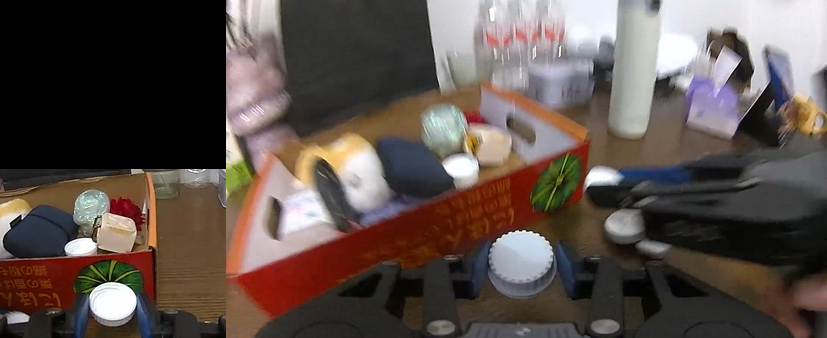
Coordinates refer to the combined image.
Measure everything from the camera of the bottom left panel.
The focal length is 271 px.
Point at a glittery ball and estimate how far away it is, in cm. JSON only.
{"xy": [90, 205], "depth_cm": 35.6}
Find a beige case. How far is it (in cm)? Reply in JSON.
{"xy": [116, 233], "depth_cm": 31.2}
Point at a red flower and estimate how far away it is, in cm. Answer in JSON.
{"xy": [127, 209], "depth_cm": 36.9}
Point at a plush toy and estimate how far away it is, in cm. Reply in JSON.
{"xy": [0, 216], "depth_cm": 36.6}
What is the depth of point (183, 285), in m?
0.26
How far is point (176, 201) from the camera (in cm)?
46.0
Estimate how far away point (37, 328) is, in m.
0.08
